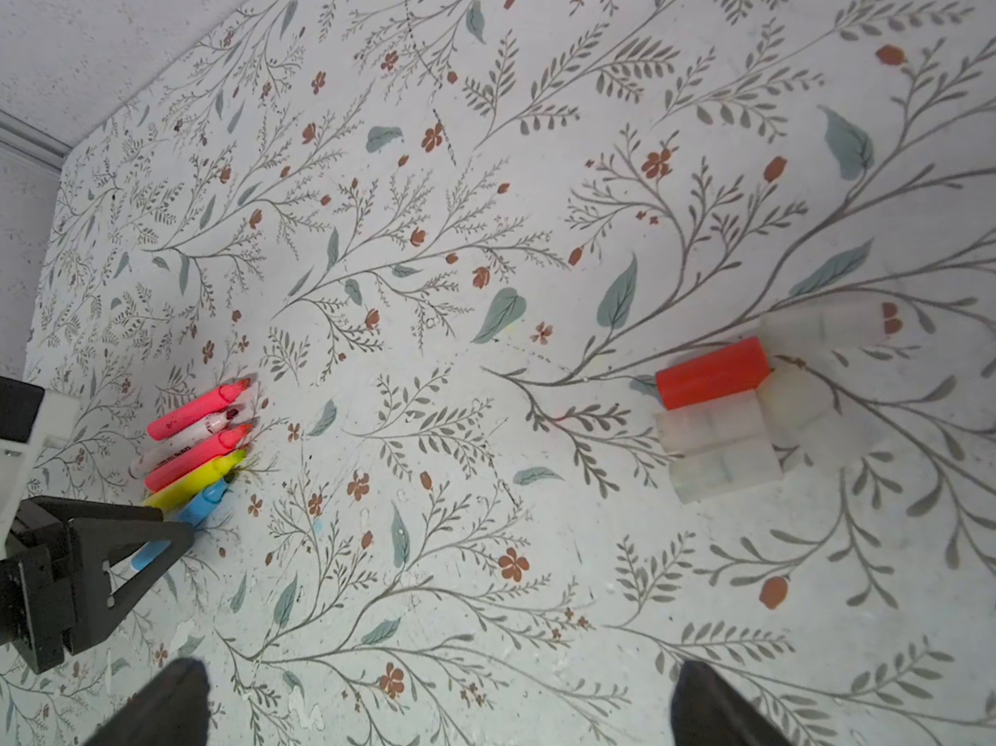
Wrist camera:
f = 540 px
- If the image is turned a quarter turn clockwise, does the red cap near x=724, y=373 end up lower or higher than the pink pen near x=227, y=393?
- Lower.
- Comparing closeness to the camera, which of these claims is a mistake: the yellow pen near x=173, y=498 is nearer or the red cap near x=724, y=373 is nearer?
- The yellow pen is nearer.
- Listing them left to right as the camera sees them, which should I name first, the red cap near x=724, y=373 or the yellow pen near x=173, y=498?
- The yellow pen.
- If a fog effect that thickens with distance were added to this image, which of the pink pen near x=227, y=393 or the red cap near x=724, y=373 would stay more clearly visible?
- The red cap.
